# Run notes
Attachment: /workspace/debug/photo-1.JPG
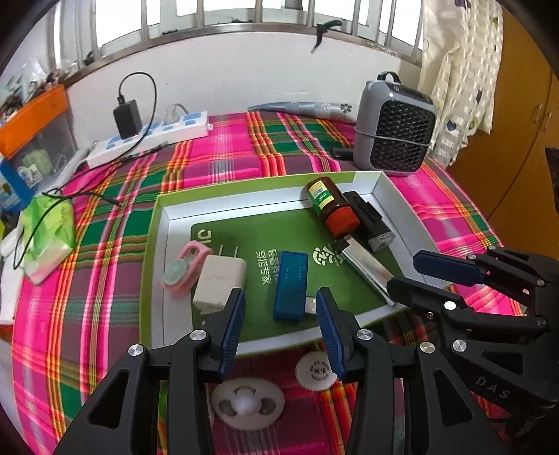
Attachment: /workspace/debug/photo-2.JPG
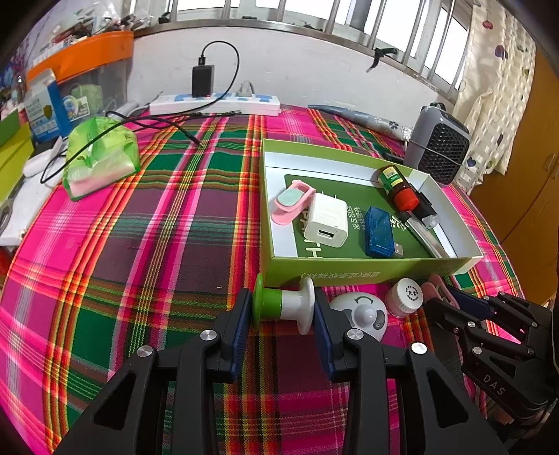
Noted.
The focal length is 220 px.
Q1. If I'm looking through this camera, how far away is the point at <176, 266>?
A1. 14 cm.

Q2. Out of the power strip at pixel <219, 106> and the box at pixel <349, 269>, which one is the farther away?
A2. The power strip.

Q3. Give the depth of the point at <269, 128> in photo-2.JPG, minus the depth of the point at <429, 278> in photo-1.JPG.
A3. 15 cm.

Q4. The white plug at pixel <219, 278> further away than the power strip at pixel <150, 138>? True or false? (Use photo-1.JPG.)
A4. False.

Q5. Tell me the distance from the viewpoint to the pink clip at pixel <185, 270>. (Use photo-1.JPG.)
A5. 15 cm.

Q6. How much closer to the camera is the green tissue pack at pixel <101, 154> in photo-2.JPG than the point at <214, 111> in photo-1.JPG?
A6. 32 cm.

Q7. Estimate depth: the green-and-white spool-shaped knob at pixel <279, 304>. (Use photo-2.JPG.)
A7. 11 cm.

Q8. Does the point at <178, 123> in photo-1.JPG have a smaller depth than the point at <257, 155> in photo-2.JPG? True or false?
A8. False.

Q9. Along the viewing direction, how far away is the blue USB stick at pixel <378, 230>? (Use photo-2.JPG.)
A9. 17 cm.

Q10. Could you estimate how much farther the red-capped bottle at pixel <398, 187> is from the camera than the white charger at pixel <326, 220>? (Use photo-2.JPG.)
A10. 5 cm.

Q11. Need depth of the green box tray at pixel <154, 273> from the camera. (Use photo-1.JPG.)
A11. 15 cm.

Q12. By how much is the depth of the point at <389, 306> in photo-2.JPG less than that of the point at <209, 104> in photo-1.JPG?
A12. 32 cm.

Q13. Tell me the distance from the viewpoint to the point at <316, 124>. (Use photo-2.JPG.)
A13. 37 cm.

